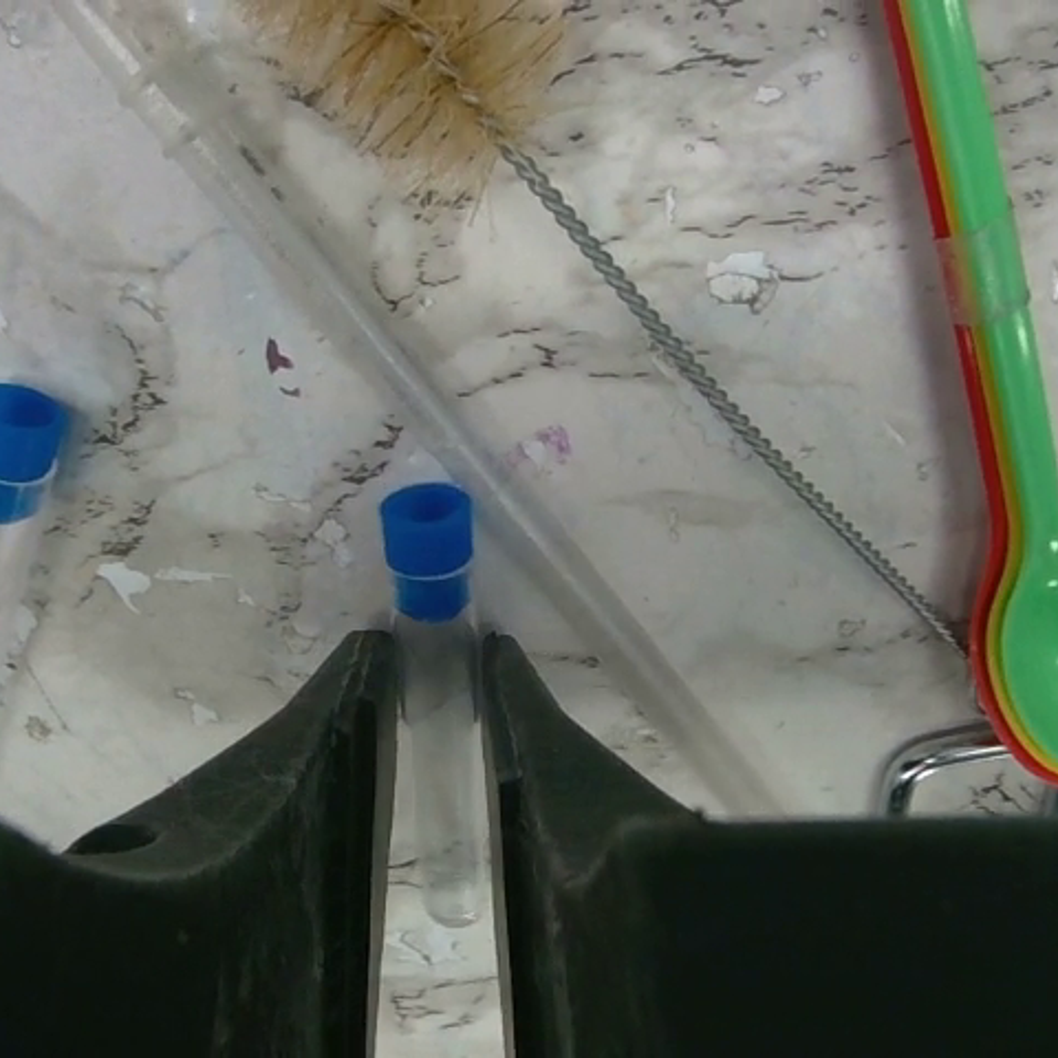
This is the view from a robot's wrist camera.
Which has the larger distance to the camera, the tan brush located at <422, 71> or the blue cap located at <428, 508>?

the blue cap

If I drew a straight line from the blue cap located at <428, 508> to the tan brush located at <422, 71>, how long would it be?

about 5.5 centimeters

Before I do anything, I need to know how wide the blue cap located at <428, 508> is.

about 1.2 centimeters

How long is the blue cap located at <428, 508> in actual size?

about 2.0 centimeters

